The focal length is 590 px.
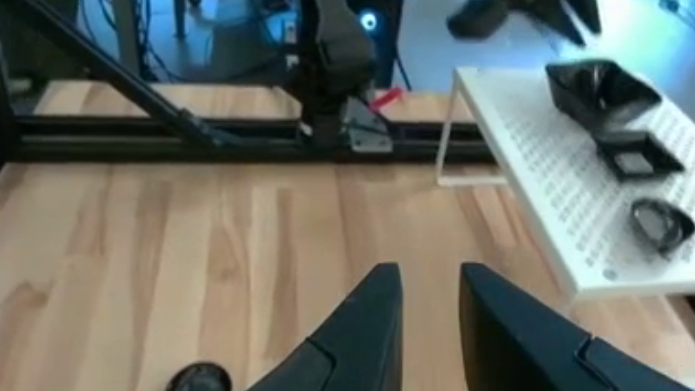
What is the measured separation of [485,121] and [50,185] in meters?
0.469

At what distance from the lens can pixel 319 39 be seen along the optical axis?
641 mm

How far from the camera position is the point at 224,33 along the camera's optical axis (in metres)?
2.601

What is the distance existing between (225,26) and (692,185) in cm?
241.9

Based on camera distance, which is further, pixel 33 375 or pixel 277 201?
pixel 277 201

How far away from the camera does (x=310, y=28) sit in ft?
2.161

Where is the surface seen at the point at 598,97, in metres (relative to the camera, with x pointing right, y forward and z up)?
(0.245, 0.562, 0.095)

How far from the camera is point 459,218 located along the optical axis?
0.676 meters

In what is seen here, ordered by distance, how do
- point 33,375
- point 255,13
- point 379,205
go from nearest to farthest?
point 33,375
point 379,205
point 255,13

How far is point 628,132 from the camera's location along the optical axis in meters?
0.524

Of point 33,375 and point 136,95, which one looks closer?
point 33,375

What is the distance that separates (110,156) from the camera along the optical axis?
0.702 m

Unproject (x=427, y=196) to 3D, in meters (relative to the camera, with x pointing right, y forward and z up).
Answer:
(0.096, 0.705, -0.001)

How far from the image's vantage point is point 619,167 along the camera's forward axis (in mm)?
488

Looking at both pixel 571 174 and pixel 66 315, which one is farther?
pixel 66 315

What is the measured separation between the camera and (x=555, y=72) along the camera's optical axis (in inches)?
22.46

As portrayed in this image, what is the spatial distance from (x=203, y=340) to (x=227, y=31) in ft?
7.516

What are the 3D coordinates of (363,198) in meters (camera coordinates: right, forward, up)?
(0.019, 0.692, -0.003)

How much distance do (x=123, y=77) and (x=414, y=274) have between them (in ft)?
1.206

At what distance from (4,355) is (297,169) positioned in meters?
0.355

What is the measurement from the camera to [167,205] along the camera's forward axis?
0.654m

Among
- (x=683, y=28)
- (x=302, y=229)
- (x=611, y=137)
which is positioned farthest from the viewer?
(x=683, y=28)

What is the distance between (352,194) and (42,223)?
32.4 centimetres
